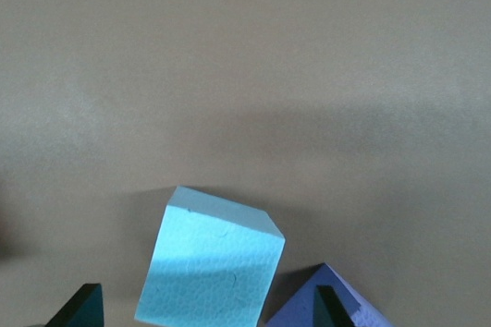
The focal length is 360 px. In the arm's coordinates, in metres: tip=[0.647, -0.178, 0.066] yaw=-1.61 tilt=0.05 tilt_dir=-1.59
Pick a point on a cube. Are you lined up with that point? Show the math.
Cube: pixel (210, 268)
Where the gripper would land: (208, 296)
Gap right in the picture ≈ 0.001 m
Gap up in the picture ≈ 0.014 m
Picture right, in the arm's axes = (cos(yaw), sin(yaw)) = (cos(-1.61), sin(-1.61)) = (-0.039, -0.999)
Picture up, in the arm's axes = (-sin(yaw), cos(yaw)) = (0.999, -0.039)
Move = gap right * picture right + gap up * picture up = 0.001 * (-0.039, -0.999) + 0.014 * (0.999, -0.039) = (0.014, -0.002) m
Goal = tip + move = (0.647, -0.178) + (0.014, -0.002) = (0.661, -0.180) m
Distance to move = sqrt(0.014^2 + (-0.002)^2) = 0.014 m
Lined up (within 0.02 m)? 0.014 < 0.02, so yes
